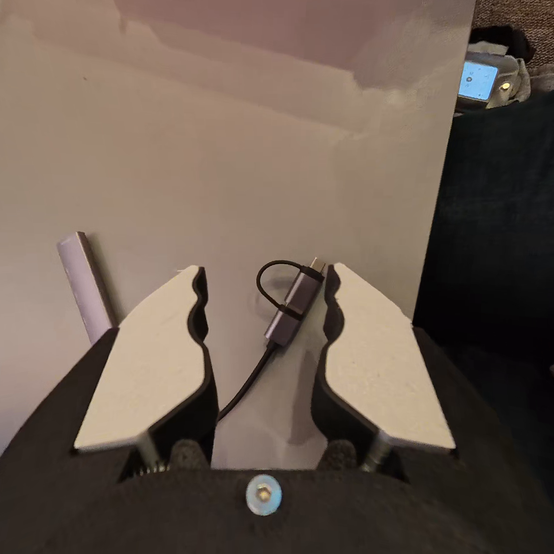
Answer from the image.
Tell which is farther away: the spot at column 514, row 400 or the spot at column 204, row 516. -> The spot at column 514, row 400
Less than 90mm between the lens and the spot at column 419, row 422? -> Yes
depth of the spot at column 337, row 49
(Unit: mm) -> 195mm
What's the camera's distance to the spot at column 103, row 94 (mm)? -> 210mm
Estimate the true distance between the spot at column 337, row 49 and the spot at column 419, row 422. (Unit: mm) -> 219mm
